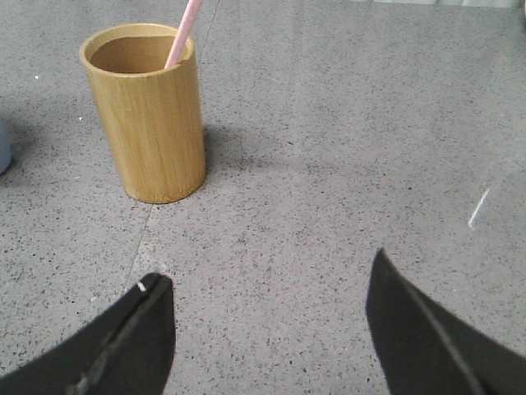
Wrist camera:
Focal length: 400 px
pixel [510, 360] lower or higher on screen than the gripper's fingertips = Lower.
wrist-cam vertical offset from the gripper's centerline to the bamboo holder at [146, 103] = Up 1 in.
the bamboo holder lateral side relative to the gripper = Left.
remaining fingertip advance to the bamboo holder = 8 in.
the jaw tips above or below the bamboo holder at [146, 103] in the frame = Below.
